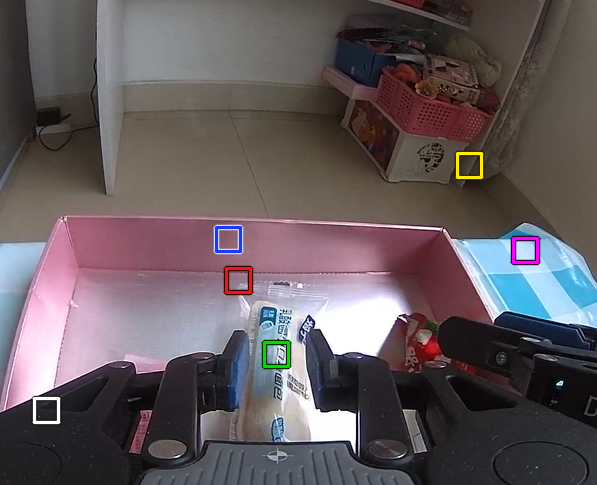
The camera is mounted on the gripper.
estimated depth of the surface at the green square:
6.5 in.
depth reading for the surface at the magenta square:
13.9 in.
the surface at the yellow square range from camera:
40.0 in.
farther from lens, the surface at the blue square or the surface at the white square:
The surface at the blue square.
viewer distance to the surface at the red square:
9.3 in.
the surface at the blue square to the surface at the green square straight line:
3.2 in.
